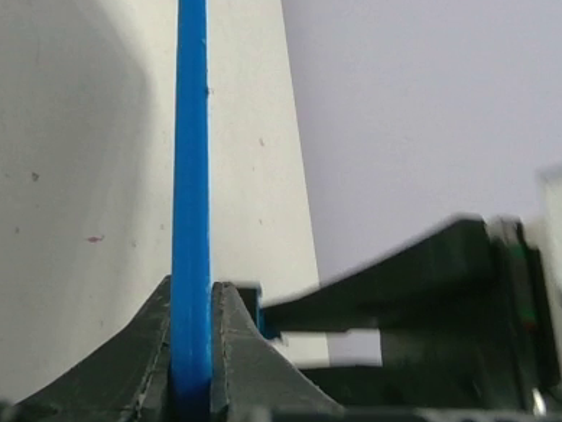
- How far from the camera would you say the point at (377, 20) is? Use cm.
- 88.1cm
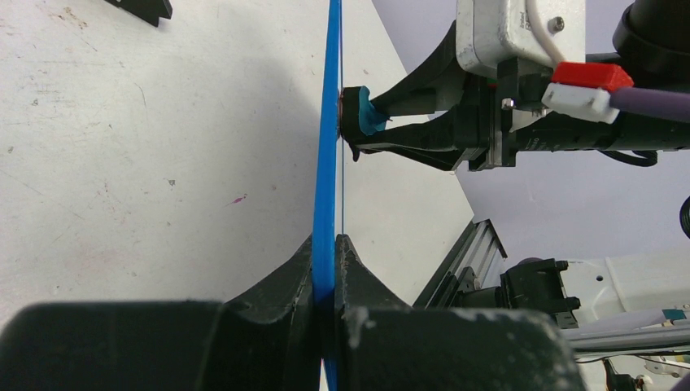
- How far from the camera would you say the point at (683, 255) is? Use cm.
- 36.1cm
